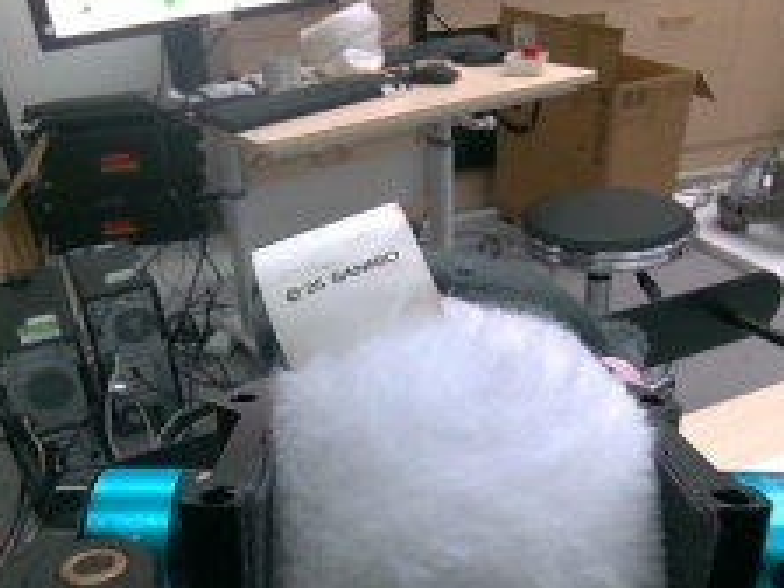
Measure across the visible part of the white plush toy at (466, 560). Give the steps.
True span ~ 4.2 cm
Endpoints: (273, 543), (664, 579)
Span in the image = sqrt((664 - 273)**2 + (579 - 543)**2) = 393 px
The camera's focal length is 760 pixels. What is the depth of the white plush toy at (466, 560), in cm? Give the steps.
Depth = focal length * true span / span in the image = 760 * 4.2 / 393 = 8.1 cm
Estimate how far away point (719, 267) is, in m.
2.244
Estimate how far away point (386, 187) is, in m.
1.997
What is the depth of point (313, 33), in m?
1.629
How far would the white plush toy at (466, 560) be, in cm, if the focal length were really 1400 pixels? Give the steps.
Depth = focal length * true span / span in the image = 1400 * 4.2 / 393 = 15.0 cm
